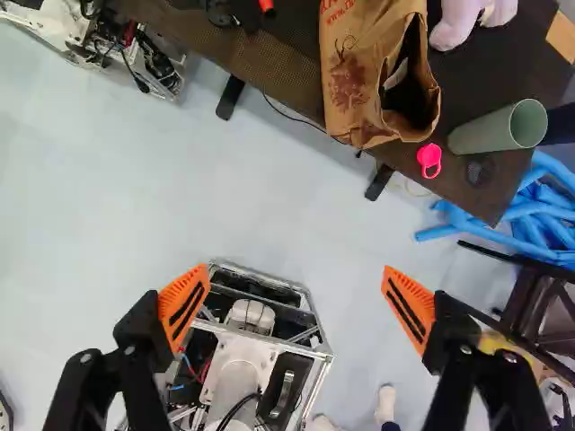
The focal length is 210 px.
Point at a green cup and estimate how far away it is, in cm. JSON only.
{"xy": [516, 126], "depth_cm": 44.0}
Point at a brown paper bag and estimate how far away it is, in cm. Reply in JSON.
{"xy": [372, 67], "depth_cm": 40.2}
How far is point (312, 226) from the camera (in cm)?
122.6
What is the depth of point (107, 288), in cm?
114.8
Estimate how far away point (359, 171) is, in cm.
120.7
